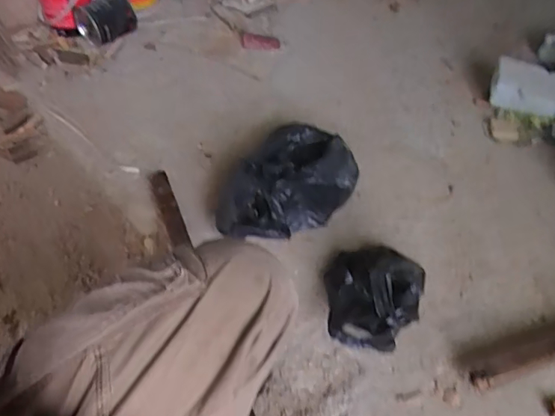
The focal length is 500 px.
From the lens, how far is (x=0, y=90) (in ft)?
4.083

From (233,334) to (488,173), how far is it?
31.50 inches

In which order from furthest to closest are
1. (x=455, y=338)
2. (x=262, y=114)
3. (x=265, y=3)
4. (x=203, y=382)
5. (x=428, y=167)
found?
(x=265, y=3) > (x=262, y=114) > (x=428, y=167) > (x=455, y=338) > (x=203, y=382)

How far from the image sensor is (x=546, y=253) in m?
0.901

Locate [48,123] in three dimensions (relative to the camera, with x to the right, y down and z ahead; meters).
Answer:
(-0.525, -0.193, 1.156)

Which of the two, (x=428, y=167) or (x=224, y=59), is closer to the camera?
(x=428, y=167)

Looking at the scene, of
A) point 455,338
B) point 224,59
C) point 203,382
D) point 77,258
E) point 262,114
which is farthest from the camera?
point 224,59

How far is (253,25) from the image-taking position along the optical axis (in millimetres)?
1488

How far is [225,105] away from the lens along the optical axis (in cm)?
124.8

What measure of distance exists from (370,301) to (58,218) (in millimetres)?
644

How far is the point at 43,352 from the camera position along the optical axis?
0.370 m

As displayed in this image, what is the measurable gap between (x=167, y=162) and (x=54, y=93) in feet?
1.262

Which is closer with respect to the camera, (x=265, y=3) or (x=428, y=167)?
(x=428, y=167)

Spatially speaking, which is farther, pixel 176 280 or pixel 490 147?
pixel 490 147

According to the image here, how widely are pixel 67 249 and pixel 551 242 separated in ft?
2.941

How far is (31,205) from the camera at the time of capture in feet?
3.358

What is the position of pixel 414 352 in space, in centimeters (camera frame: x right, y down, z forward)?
(20.3, 21.6, 75.2)

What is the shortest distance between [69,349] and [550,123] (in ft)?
3.569

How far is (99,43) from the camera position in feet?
4.587

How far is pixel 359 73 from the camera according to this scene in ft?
3.978

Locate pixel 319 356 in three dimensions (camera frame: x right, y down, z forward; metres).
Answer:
(0.064, 0.226, 0.768)

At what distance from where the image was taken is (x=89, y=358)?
37.0 cm

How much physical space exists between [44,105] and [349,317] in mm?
893
